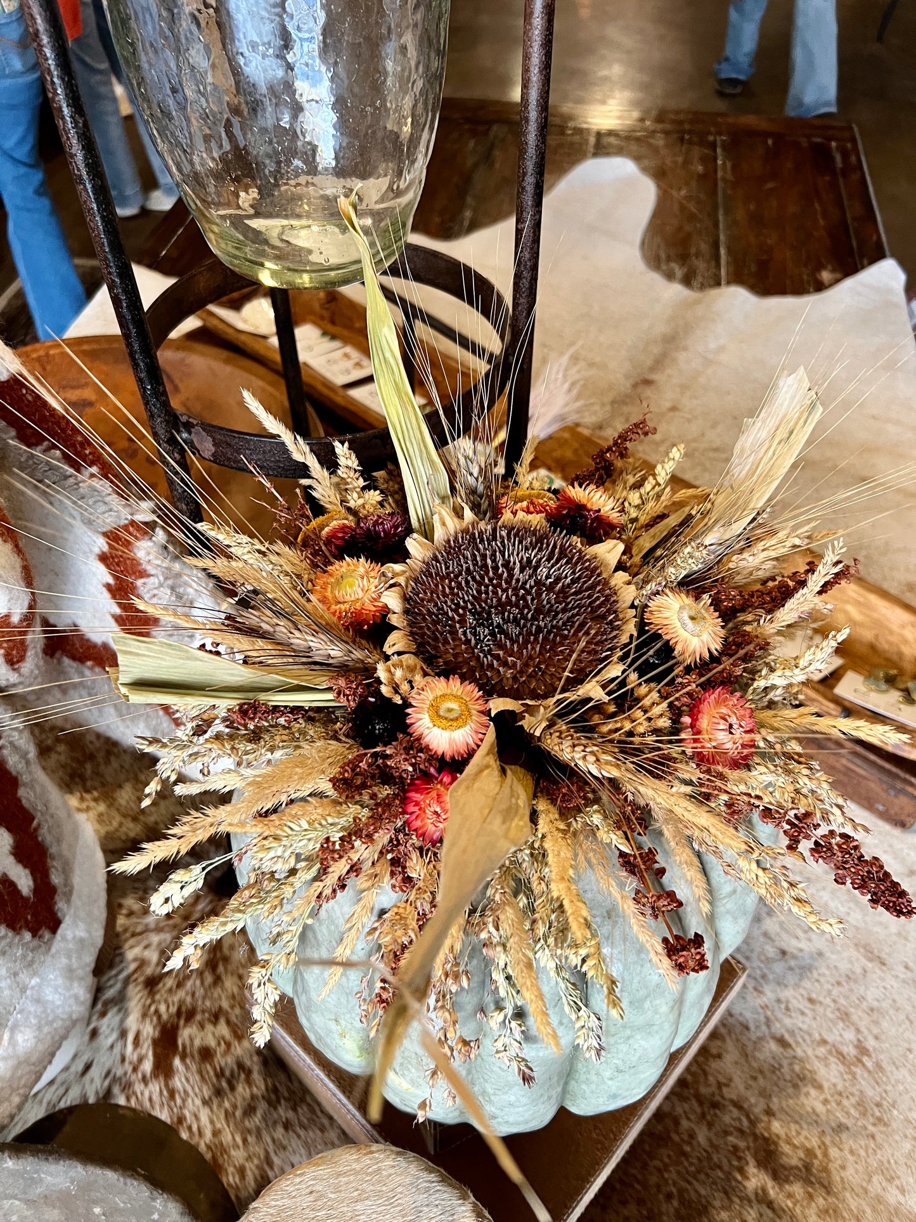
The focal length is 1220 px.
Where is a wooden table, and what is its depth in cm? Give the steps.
Pixel: (698, 179)
Edges: (179, 203), (875, 203)
Span in pixels = 875 - 179 = 696 px
Actual span ~ 100.3 cm
Distance from the camera = focal length * actual span / span in pixels = 1220 * 100.3 / 696 = 175.8 cm
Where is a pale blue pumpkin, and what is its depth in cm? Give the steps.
Pixel: (553, 1073)
Edges: (312, 1040), (715, 981)
Span in pixels = sqrt((715 - 312)**2 + (1040 - 981)**2) = 407 px
Actual span ~ 23.0 cm
Distance from the camera = focal length * actual span / span in pixels = 1220 * 23.0 / 407 = 68.9 cm
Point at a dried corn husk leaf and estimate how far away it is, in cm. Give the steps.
Pixel: (459, 876)
Edges: (367, 1107), (492, 730)
Span in pixels = sqrt((492 - 367)**2 + (1107 - 730)**2) = 397 px
Actual span ~ 17.1 cm
Distance from the camera = focal length * actual span / span in pixels = 1220 * 17.1 / 397 = 52.5 cm
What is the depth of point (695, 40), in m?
2.071
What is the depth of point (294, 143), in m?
0.697
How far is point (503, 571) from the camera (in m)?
0.640
